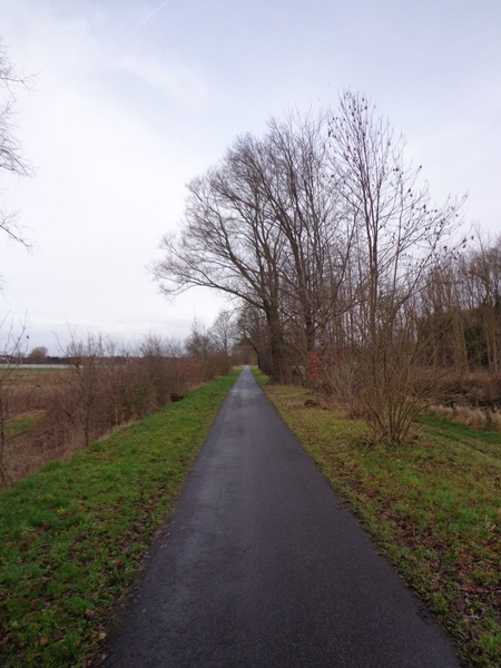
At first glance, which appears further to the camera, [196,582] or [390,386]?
[390,386]

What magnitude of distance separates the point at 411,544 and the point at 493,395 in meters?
16.6

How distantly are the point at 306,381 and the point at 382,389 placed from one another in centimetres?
1531

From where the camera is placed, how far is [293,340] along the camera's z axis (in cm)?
2173

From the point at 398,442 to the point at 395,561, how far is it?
4709mm

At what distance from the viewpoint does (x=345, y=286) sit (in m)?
10.2

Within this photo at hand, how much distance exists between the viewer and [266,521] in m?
4.68

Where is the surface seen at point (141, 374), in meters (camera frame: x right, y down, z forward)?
(-4.32, 1.62, 15.39)

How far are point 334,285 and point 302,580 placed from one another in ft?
31.0

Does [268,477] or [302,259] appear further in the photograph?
[302,259]

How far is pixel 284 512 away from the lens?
4938mm

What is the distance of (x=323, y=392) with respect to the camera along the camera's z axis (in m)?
16.8

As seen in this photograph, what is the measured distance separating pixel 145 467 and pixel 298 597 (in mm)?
4660

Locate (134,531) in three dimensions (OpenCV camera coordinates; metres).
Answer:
(-1.36, 2.32, 4.53)

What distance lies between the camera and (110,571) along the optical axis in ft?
11.9

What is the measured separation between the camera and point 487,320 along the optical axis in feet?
75.0

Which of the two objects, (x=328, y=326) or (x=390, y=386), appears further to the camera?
(x=328, y=326)

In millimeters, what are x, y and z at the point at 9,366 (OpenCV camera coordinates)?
(-4429, 603, 7098)

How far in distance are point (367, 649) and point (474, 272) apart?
23.1m

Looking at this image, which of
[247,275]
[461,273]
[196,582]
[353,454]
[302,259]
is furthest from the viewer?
[247,275]

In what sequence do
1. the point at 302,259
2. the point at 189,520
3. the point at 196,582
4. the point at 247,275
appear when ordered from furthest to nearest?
the point at 247,275
the point at 302,259
the point at 189,520
the point at 196,582

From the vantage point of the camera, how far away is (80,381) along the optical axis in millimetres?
9766

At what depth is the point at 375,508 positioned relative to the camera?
200 inches
